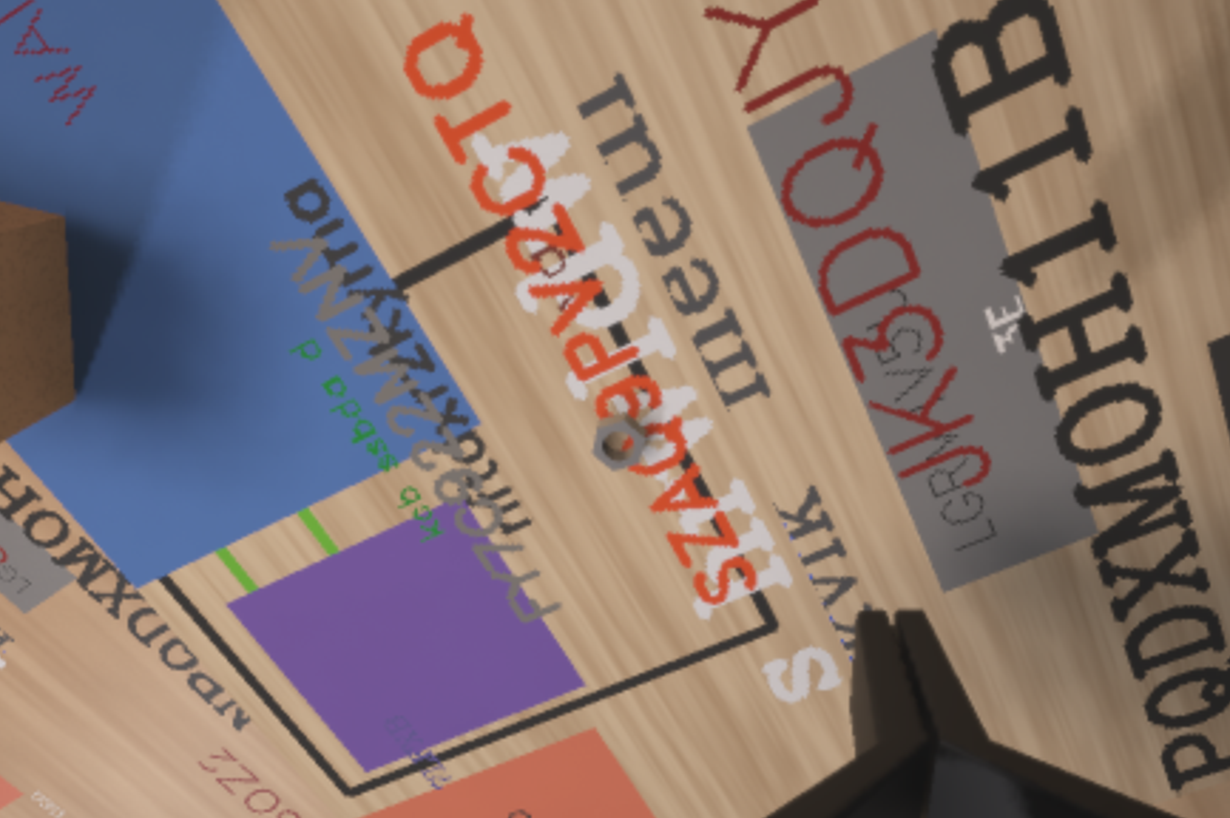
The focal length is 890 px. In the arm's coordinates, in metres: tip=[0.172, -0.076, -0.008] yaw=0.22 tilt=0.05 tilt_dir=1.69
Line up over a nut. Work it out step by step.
Nut: pixel (615, 455)
Spot straight below the gripper: (832, 504)
Gap right in the picture ≈ -0.044 m
Gap up in the picture ≈ 0.014 m
Picture right, in the arm's axes = (cos(yaw), sin(yaw)) = (cos(0.22), sin(0.22)) = (0.976, 0.218)
Picture up, in the arm's axes = (-sin(yaw), cos(yaw)) = (-0.218, 0.976)
Move = gap right × picture right + gap up × picture up = -0.044 × (0.976, 0.218) + 0.014 × (-0.218, 0.976) = (-0.046, 0.004) m
Goal = tip + move = (0.172, -0.076) + (-0.046, 0.004) = (0.126, -0.072) m
Length of the move = √((-0.046)² + 0.004²) = 0.046 m
Lined up before moving (within 0.02 m)? 0.046 ≥ 0.02, so no
